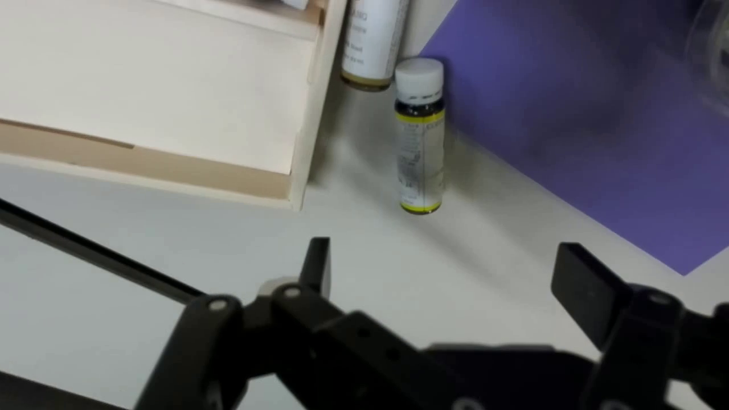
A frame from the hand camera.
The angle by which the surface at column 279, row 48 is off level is 1°.
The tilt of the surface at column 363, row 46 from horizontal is 10°.
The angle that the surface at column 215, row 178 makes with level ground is 87°.
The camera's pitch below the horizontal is 53°.
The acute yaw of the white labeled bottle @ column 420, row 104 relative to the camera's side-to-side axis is 85°.
